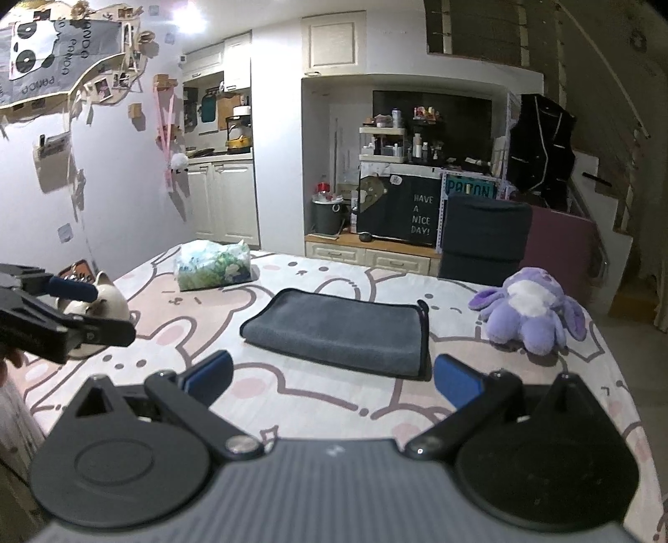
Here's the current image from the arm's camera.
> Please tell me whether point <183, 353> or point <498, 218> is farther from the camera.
That's point <498, 218>.
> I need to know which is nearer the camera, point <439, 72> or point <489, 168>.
Point <439, 72> is closer to the camera.
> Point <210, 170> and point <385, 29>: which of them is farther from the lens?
Farther: point <210, 170>
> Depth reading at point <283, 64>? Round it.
Around 186 cm.
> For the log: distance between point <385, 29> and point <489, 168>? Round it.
Just about 128 cm.
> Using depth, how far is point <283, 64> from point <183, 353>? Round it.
222 cm
